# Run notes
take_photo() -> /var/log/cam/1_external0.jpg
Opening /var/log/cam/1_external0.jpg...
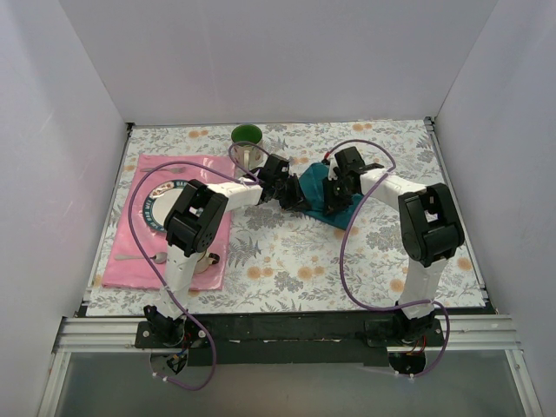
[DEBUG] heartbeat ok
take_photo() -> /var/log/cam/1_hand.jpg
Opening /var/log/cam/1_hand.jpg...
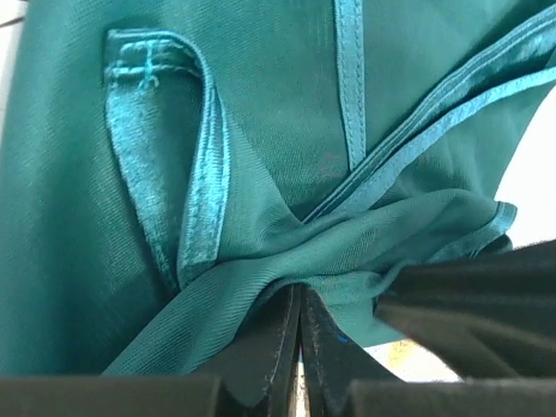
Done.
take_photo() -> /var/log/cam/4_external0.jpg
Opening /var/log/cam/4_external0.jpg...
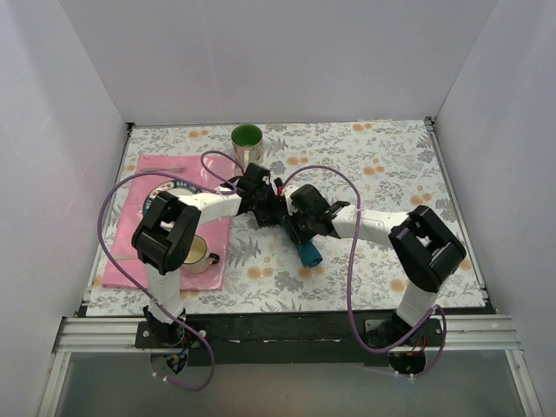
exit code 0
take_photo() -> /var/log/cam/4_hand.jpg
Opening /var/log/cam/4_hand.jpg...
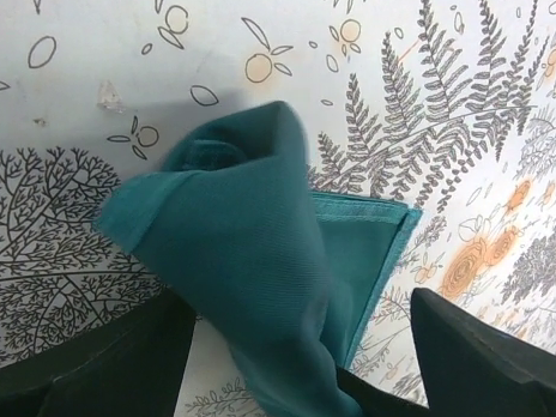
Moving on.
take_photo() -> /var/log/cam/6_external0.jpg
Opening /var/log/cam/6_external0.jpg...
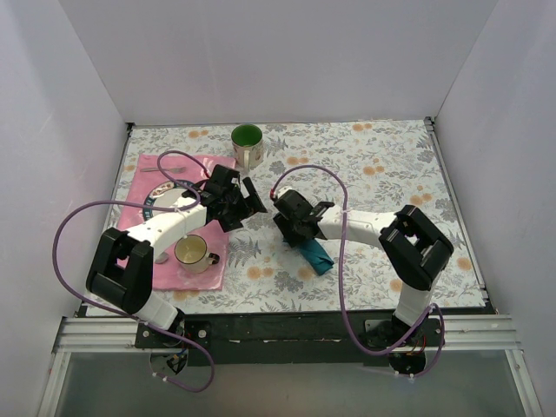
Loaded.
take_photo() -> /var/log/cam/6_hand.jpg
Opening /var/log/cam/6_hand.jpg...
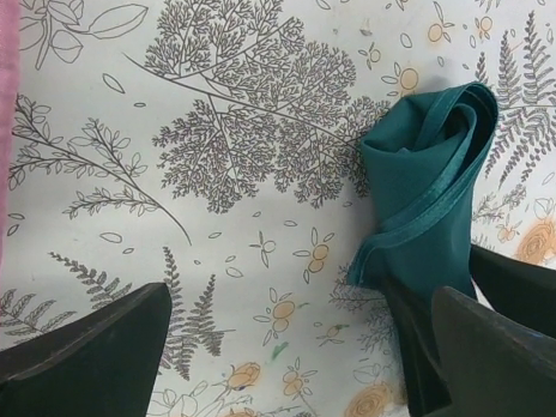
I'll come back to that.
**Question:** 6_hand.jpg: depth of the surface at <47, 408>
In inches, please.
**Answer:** 3.2 inches

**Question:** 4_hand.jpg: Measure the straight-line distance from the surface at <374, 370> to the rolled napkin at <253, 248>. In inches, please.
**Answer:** 7.4 inches

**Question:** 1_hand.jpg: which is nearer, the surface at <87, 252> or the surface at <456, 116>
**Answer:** the surface at <87, 252>

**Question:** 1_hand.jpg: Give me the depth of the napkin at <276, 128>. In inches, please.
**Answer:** 5.1 inches

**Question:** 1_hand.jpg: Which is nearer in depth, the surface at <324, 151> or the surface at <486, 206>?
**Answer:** the surface at <324, 151>

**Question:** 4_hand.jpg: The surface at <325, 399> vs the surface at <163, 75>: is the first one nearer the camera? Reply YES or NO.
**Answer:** NO

